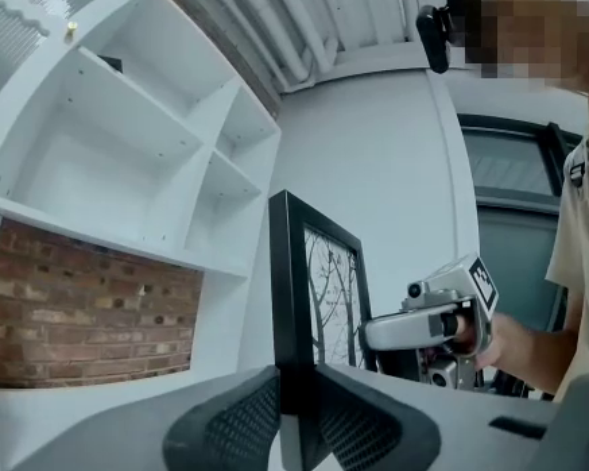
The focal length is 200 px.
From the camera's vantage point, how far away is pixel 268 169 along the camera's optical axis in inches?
34.52

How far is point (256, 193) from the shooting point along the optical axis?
32.44 inches

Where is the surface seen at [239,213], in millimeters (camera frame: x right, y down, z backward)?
(-226, -92, -827)

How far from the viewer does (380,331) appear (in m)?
0.14

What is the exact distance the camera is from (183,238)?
0.50 m

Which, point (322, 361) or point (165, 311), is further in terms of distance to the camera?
point (165, 311)

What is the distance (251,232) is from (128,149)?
524mm

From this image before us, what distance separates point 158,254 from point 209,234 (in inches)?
15.95

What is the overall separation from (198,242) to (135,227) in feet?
0.87

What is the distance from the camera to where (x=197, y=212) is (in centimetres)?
80.2

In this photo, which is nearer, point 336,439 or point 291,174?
point 336,439

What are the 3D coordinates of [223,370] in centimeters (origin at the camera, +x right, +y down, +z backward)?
(-28.2, 51.8, -65.7)

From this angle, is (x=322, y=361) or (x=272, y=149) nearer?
(x=322, y=361)

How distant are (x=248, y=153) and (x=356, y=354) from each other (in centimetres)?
98.4

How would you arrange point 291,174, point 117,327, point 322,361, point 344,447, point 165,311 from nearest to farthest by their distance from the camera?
point 344,447 → point 322,361 → point 117,327 → point 165,311 → point 291,174

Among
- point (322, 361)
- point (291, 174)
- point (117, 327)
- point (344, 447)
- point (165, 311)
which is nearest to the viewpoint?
point (344, 447)

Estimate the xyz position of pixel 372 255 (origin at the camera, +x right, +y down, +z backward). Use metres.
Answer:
(0.358, 0.087, -0.894)

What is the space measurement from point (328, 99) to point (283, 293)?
1.68 metres

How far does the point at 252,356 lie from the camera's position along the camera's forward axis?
867mm

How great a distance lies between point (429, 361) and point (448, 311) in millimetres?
67

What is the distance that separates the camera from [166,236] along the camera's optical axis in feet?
1.66

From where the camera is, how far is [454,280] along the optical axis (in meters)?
0.19

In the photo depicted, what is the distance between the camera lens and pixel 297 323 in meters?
0.10
